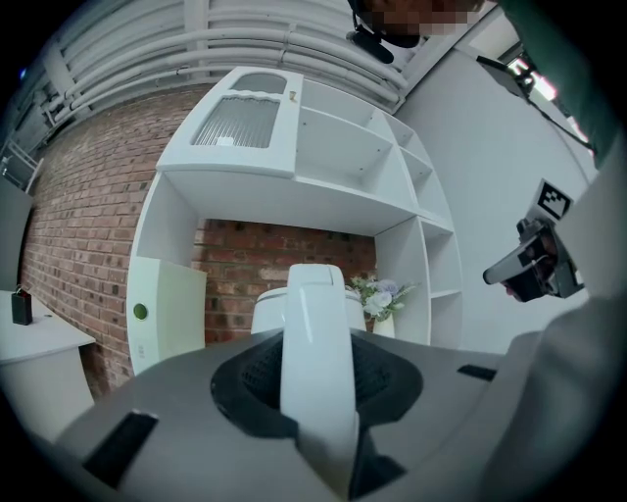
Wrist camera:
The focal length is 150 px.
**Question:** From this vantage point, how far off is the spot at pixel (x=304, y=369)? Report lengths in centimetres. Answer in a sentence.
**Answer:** The spot at pixel (x=304, y=369) is at a depth of 6.3 centimetres.

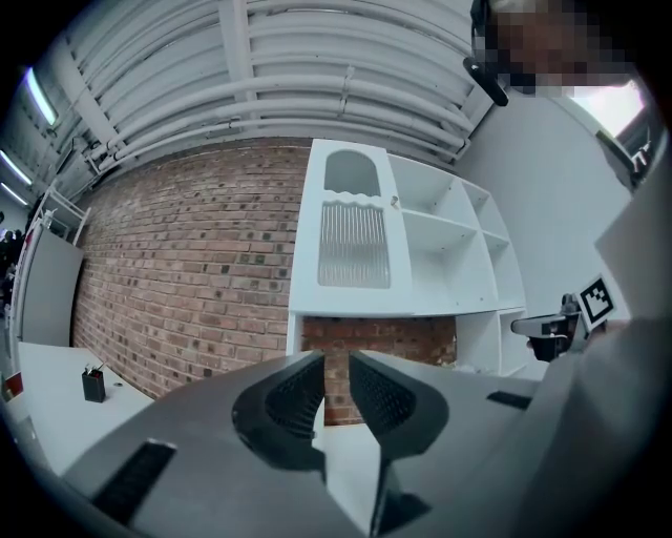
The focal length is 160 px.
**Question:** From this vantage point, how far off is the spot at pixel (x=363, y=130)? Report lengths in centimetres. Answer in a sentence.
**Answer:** The spot at pixel (x=363, y=130) is at a depth of 104.3 centimetres.

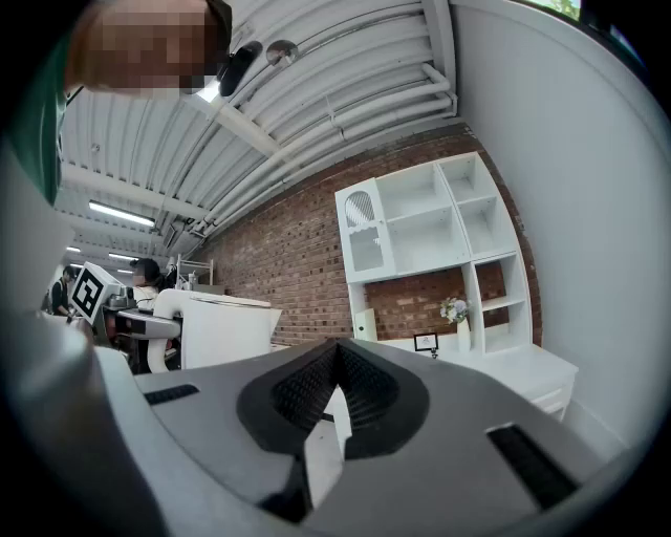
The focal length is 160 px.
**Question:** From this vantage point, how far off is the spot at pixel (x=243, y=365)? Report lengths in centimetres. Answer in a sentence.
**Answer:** The spot at pixel (x=243, y=365) is at a depth of 6.3 centimetres.

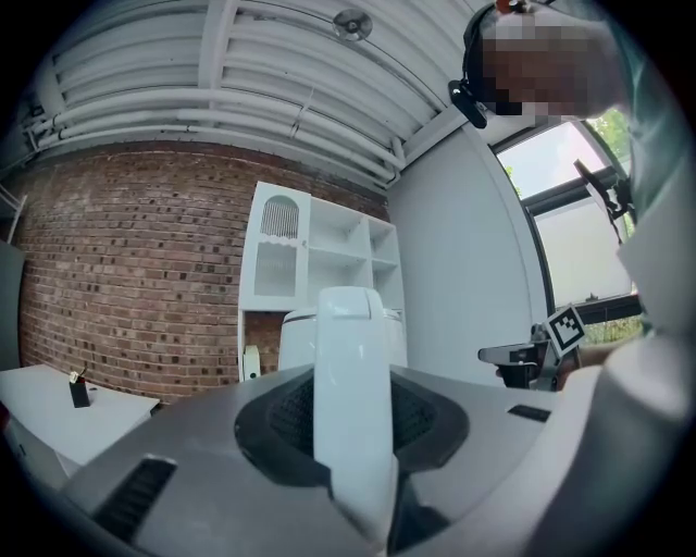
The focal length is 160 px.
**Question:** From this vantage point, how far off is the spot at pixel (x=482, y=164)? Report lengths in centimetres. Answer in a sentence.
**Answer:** The spot at pixel (x=482, y=164) is at a depth of 92.3 centimetres.

